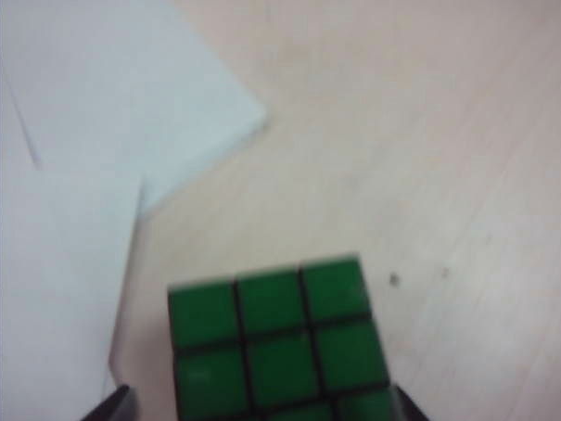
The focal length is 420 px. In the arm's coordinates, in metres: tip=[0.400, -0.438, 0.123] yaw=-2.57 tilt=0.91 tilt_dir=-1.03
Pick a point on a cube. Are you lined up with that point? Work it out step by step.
Cube: pixel (271, 296)
Going straight down, the gripper lands at: (261, 393)
Error right in the picture ≈ 0.001 m
Error up in the picture ≈ 0.026 m
Picture right, in the arm's axes = (cos(yaw), sin(yaw)) = (cos(-2.57), sin(-2.57)) = (-0.841, -0.541)
Picture up, in the arm's axes = (-sin(yaw), cos(yaw)) = (0.541, -0.841)
Move = error right * picture right + error up * picture up = 0.001 * (-0.841, -0.541) + 0.026 * (0.541, -0.841) = (0.013, -0.022) m
Goal = tip + move = (0.400, -0.438) + (0.013, -0.022) = (0.413, -0.460) m
Distance to move = sqrt(0.013^2 + (-0.022)^2) = 0.026 m
Lined up (within 0.02 m)? 0.026 >= 0.02, so no
